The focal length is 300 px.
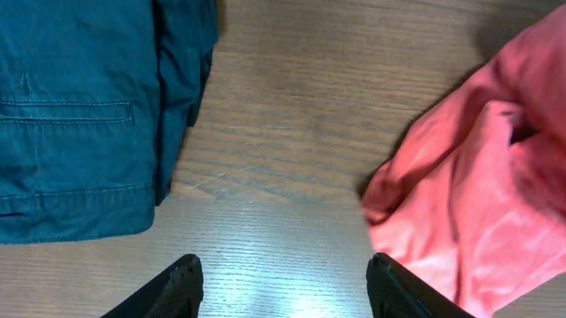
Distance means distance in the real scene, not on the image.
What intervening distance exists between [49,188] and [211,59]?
6.64 inches

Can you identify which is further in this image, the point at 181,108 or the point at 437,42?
the point at 437,42

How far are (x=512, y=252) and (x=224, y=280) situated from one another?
254 millimetres

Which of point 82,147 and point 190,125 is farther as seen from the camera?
point 190,125

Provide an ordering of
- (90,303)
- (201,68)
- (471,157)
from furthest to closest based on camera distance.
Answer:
(90,303), (201,68), (471,157)

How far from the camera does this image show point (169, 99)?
24.8 cm

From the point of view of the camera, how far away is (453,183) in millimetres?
249

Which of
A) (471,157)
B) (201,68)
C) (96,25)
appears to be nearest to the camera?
(96,25)

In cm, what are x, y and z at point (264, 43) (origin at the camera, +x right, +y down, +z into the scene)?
(-1.7, -11.1, 29.0)

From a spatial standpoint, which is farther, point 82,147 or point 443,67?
point 443,67

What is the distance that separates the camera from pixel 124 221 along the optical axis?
0.759 feet

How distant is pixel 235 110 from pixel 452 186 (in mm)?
204

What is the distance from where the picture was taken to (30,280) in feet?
0.949

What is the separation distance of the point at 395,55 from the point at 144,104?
231mm

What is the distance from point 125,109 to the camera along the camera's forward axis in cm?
21.6

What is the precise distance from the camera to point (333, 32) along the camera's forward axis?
0.292 metres

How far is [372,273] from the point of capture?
9.1cm

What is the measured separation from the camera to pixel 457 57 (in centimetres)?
29.4

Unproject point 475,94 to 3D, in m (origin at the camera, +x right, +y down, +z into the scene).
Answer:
(0.178, -0.060, 0.276)

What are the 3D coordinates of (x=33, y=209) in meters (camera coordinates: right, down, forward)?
(-0.183, 0.037, 0.221)

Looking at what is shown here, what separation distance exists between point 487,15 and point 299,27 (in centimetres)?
18.6

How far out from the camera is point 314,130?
29.3 cm

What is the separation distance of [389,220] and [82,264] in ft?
0.956
